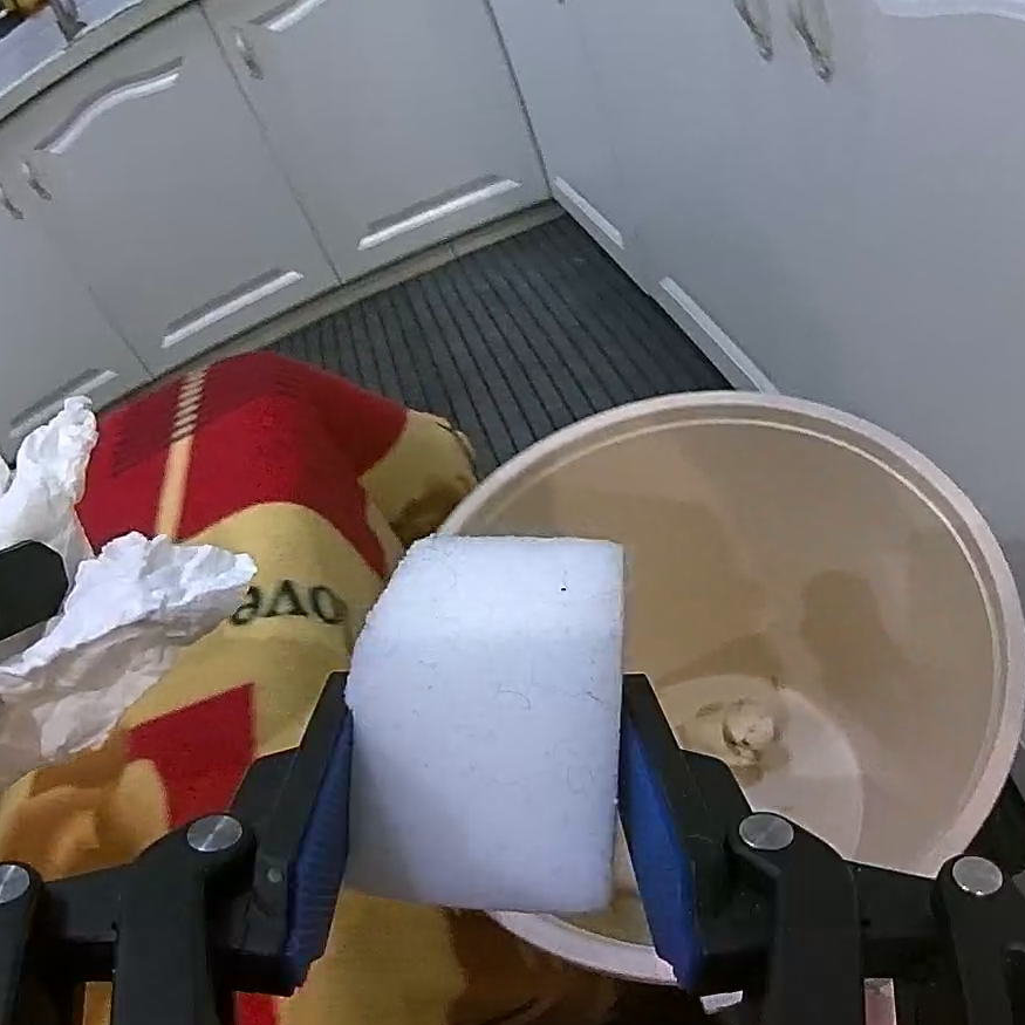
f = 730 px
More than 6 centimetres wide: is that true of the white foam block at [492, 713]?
No

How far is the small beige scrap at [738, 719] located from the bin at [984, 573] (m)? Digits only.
0.235

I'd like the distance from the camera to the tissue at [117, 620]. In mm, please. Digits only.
124

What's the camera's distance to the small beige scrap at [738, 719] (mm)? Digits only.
443

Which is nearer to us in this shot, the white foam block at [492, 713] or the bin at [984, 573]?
white foam block

